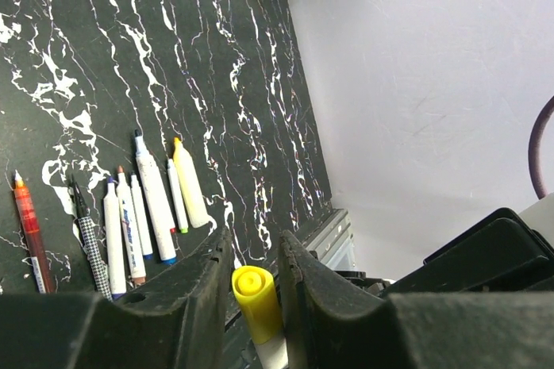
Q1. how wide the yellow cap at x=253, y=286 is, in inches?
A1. ~0.5 inches.

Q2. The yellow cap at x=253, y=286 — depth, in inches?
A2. ~4.1 inches.

